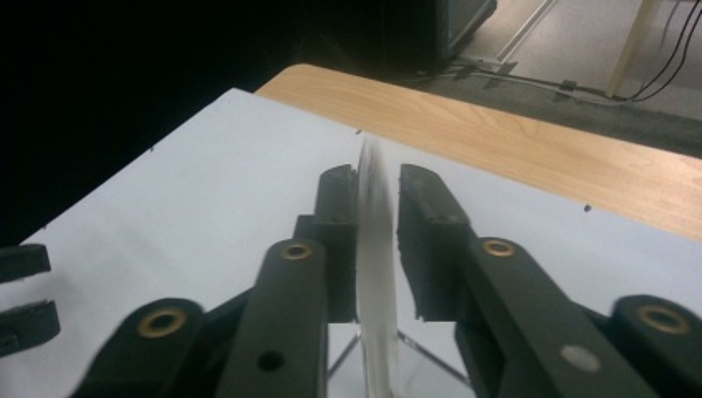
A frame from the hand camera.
Range to the spot at column 171, row 161?
Somewhere near 37.4 cm.
Figure out whether the spot at column 27, row 297 or the spot at column 560, row 213 is nearer the camera.
Should be the spot at column 560, row 213.
Tell me how far into the scene the spot at column 285, row 19 sits, measured from the camera.
It's about 110.8 cm away.
